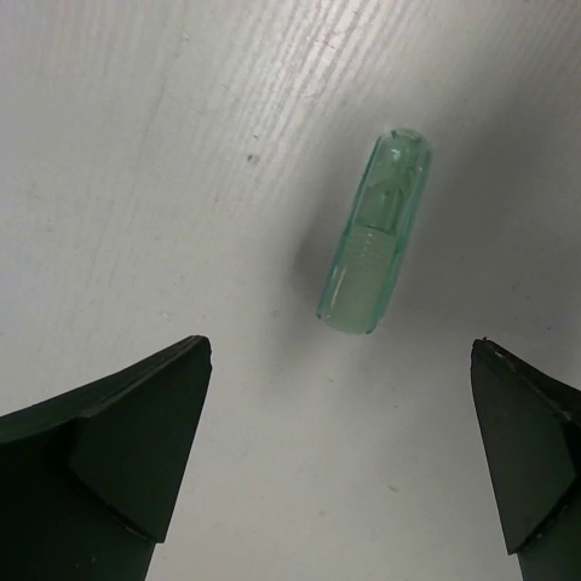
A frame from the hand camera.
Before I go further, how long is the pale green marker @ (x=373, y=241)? ~85 millimeters
